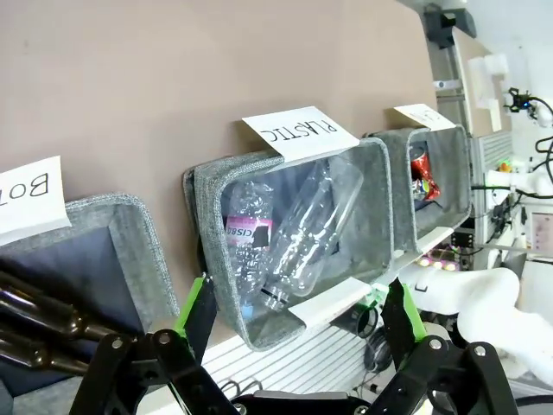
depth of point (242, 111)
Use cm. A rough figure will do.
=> 41 cm
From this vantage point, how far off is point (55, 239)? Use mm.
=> 281 mm
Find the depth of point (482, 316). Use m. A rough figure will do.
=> 0.51 m
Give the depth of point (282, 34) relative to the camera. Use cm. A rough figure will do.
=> 44 cm
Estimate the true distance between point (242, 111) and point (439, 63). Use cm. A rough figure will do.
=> 276 cm
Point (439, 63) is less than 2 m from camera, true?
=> no
